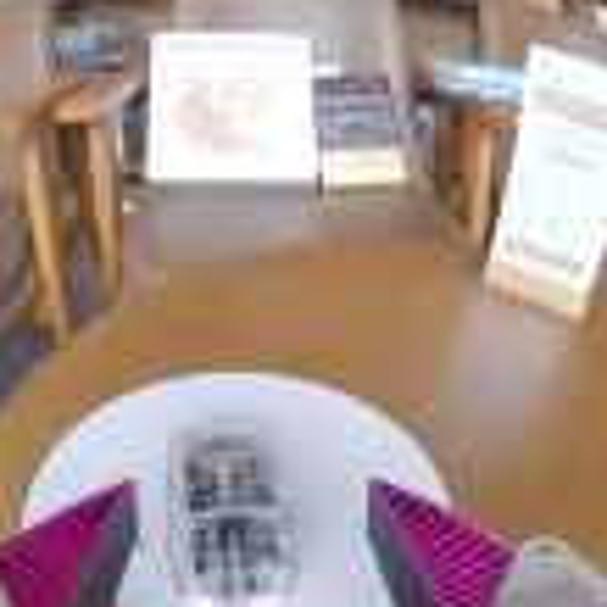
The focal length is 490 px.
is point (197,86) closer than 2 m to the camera yes
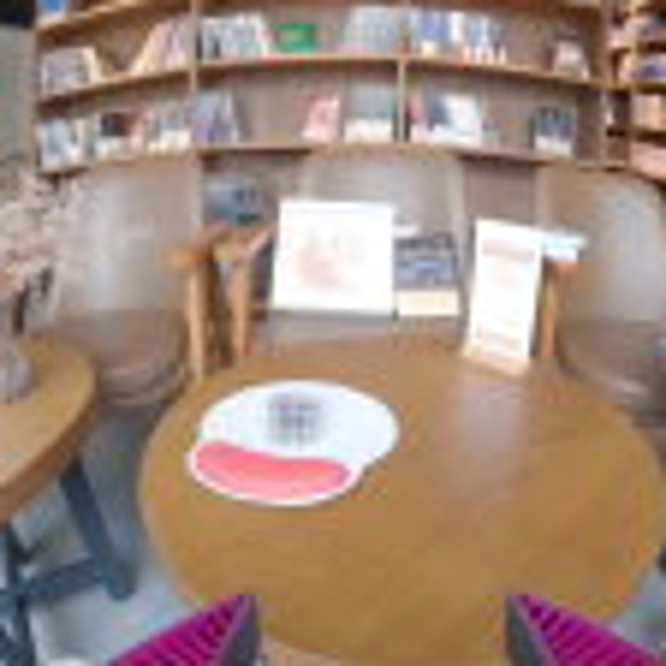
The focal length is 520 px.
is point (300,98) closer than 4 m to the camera yes
